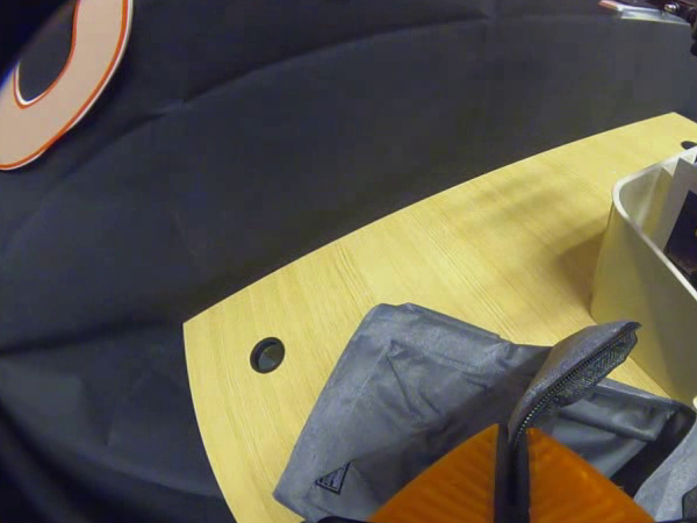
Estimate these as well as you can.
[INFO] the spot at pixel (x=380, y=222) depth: 58.9 cm
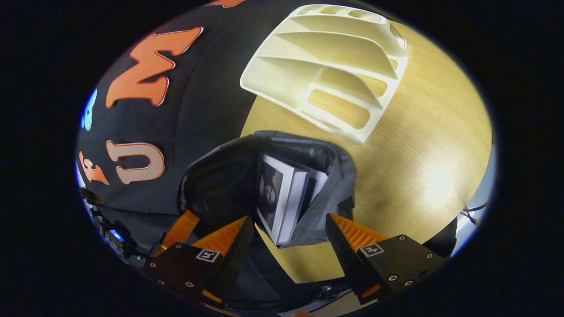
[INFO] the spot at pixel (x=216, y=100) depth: 45.6 cm
